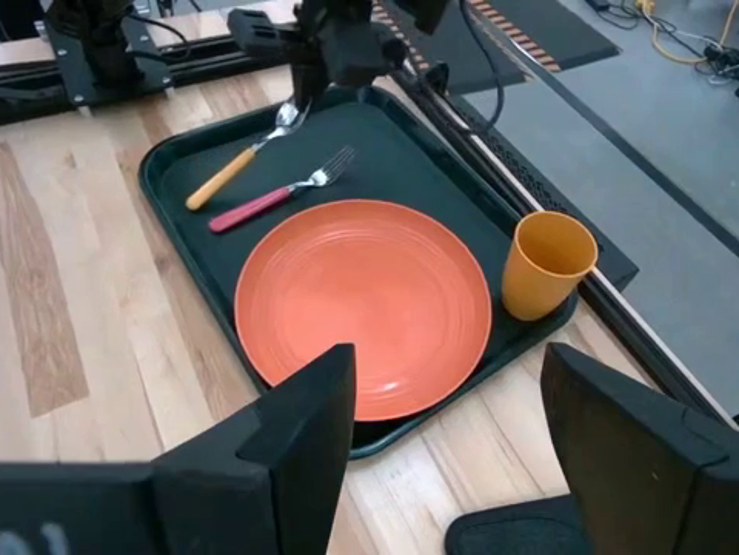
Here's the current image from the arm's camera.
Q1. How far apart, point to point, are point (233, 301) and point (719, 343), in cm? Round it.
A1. 169cm.

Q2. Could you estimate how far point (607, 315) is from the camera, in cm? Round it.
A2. 53cm.

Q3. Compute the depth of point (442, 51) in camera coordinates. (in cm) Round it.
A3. 248cm.

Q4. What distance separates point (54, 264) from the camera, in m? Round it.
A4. 0.54m.

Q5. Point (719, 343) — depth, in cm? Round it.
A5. 158cm.

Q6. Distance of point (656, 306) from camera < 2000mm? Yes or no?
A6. Yes.

